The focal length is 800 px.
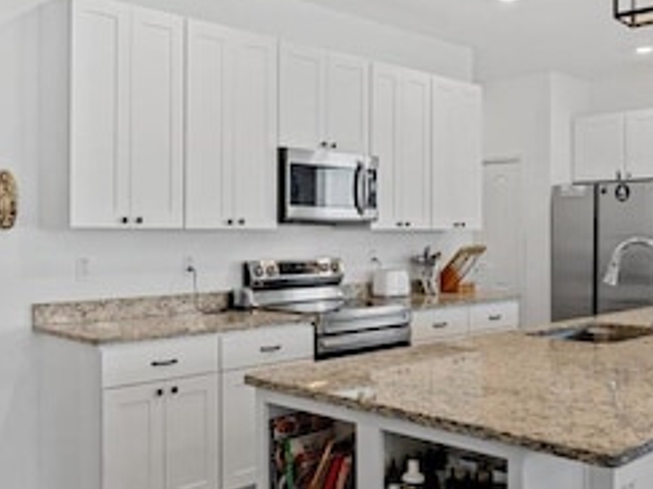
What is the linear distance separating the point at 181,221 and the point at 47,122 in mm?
793

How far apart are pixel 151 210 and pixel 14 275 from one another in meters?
0.69

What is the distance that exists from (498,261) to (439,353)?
4.65 metres

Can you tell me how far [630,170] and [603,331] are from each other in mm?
3807

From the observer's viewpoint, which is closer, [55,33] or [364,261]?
[55,33]

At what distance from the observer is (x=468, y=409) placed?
6.28 feet

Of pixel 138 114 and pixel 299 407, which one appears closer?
pixel 299 407

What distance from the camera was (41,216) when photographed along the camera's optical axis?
372 cm

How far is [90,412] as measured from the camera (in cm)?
337

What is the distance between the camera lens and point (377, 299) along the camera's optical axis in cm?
508

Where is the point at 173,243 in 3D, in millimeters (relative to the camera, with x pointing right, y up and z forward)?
(-821, 9, 4254)

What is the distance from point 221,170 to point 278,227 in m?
0.58

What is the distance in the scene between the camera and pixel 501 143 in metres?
7.37

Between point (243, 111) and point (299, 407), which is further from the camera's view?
point (243, 111)

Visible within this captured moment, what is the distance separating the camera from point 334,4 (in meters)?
5.05

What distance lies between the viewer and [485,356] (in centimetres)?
273

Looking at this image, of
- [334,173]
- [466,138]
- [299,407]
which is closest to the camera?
[299,407]

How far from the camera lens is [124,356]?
3348 mm

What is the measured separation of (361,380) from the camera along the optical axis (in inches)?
89.5

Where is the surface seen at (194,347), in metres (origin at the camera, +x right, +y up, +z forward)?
(-0.60, -0.47, 3.60)

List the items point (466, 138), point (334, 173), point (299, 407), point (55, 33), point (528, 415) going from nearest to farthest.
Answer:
point (528, 415) → point (299, 407) → point (55, 33) → point (334, 173) → point (466, 138)

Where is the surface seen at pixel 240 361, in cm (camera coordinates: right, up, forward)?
(-41, -55, 379)

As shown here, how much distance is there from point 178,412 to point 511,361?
1612mm
